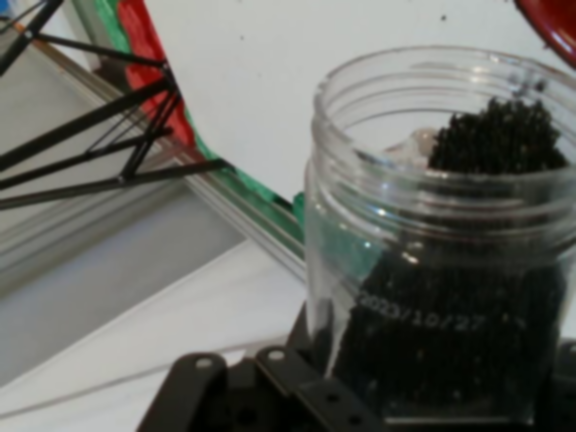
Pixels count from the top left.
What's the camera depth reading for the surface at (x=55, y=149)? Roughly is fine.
131 cm
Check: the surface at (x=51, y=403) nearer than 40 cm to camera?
no
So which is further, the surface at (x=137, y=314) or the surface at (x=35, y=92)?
the surface at (x=35, y=92)
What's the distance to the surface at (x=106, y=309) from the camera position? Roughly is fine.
91 cm
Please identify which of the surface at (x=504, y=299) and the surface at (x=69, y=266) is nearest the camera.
the surface at (x=504, y=299)
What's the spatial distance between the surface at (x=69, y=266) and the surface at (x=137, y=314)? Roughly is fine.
21 cm
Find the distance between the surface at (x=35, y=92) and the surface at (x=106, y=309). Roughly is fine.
116 cm
